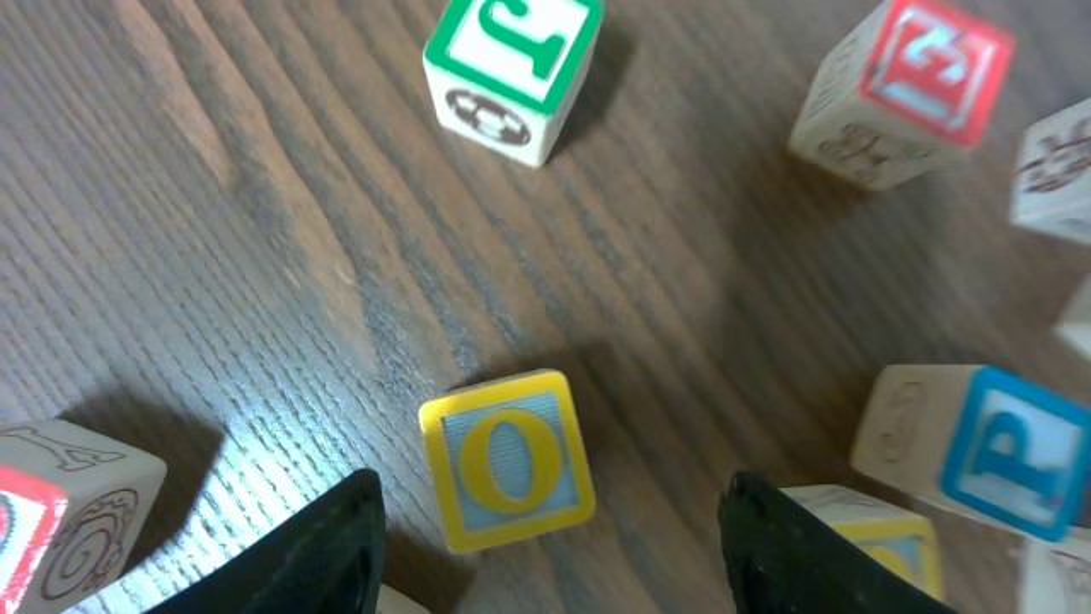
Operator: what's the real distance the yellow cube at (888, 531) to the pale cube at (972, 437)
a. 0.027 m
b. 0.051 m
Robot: a
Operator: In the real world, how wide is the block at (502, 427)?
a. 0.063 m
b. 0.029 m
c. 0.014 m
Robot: b
